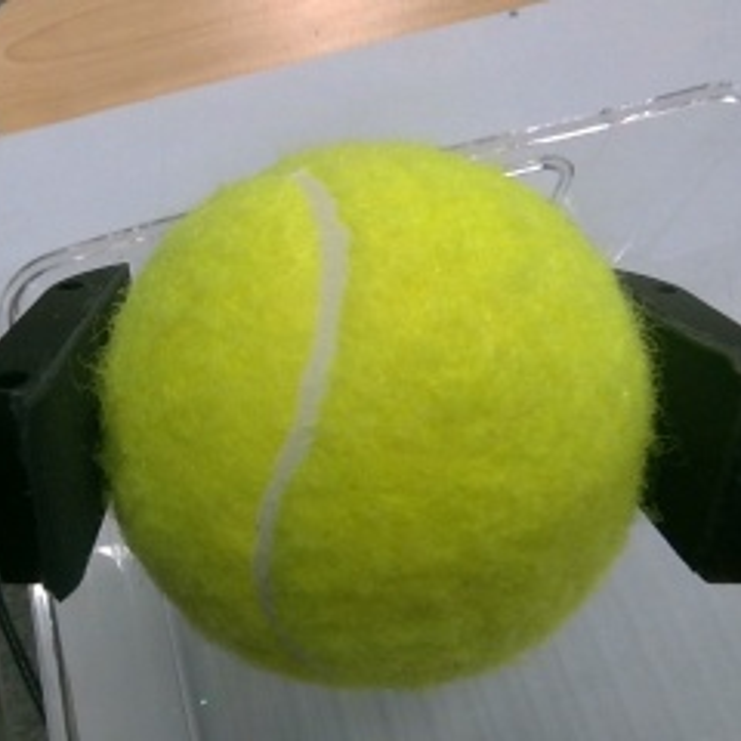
Query: To pick up the yellow-green tennis ball, how wide is it across (meters)? Use a full sentence.
Result: The width of the yellow-green tennis ball is 0.067 meters.
Query: What's the range from the camera to the yellow-green tennis ball (meters)? Use a full sentence.
Result: Along the camera's viewing axis, the yellow-green tennis ball is 0.068 meters out.
